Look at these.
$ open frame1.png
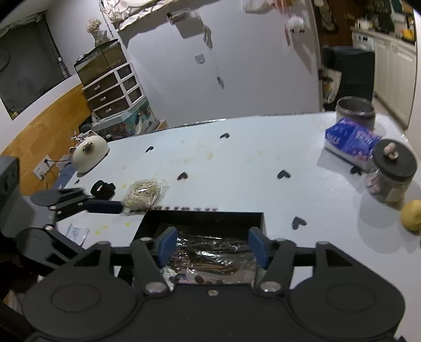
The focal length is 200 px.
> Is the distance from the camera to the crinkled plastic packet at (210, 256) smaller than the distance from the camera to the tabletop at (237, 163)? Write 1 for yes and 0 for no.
1
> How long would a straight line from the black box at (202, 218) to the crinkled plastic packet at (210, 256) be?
Measured point to point, the black box at (202, 218) and the crinkled plastic packet at (210, 256) are 6.1 cm apart.
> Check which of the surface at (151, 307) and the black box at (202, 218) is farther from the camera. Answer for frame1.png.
Comparing the black box at (202, 218) and the surface at (151, 307), the more distant object is the black box at (202, 218).
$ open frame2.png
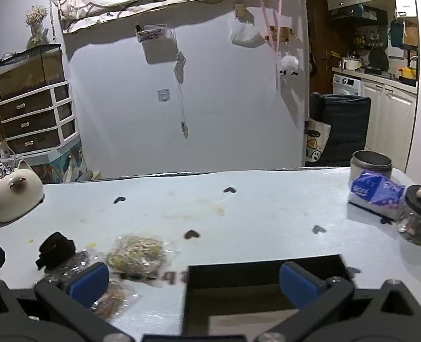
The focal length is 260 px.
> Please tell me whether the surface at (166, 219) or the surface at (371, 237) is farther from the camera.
Seen from the camera, of the surface at (166, 219) and the surface at (371, 237) the further one is the surface at (166, 219).
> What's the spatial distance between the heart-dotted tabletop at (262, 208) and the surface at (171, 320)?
A string stretched from the heart-dotted tabletop at (262, 208) to the surface at (171, 320) would measure 29.8 cm.
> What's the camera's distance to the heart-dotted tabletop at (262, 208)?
Measured from the camera, the heart-dotted tabletop at (262, 208) is 52.4 cm away.
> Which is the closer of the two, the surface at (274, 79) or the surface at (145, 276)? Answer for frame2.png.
In the depth comparison of the surface at (274, 79) and the surface at (145, 276), the closer one is the surface at (145, 276).
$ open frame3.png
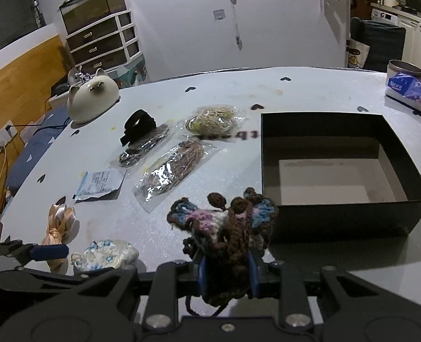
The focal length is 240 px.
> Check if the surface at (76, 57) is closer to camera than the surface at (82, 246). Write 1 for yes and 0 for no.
0
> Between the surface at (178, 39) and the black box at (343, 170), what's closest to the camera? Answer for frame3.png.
Comparing the surface at (178, 39) with the black box at (343, 170), the nearer to the camera is the black box at (343, 170).
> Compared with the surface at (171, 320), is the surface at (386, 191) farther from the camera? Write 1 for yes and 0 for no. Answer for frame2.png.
1
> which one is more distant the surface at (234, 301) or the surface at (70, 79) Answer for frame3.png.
Of the surface at (234, 301) and the surface at (70, 79), the camera is farther from the surface at (70, 79).
